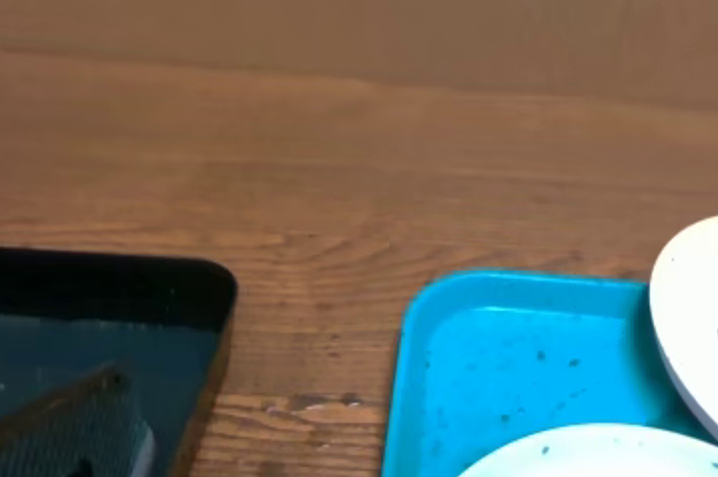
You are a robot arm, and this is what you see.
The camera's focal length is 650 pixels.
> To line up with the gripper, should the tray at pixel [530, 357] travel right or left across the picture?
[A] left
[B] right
A
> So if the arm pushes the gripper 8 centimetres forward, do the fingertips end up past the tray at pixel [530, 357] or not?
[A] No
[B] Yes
A
